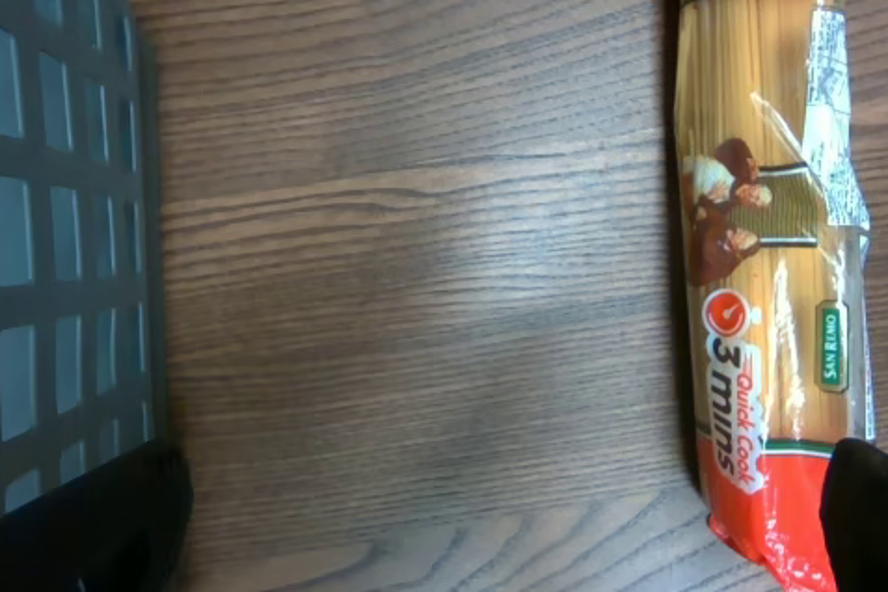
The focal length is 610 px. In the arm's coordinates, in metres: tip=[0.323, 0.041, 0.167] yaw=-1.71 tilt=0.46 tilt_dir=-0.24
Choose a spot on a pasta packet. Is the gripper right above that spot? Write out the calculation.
Pasta packet: pixel (777, 218)
Where the gripper would land: (474, 336)
Error right in the picture ≈ 0.111 m
Error up in the picture ≈ 0.051 m
Picture right, in the arm's axes = (cos(yaw), sin(yaw)) = (cos(-1.71), sin(-1.71)) = (-0.139, -0.990)
Picture up, in the arm's axes = (-sin(yaw), cos(yaw)) = (0.990, -0.139)
Move = error right * picture right + error up * picture up = 0.111 * (-0.139, -0.990) + 0.051 * (0.990, -0.139) = (0.035, -0.117) m
New position = tip + move = (0.323, 0.041) + (0.035, -0.117) = (0.358, -0.076) m
Distance to move = sqrt(0.035^2 + (-0.117)^2) = 0.122 m
Lined up (within 0.02 m)? 0.122 >= 0.02, so no
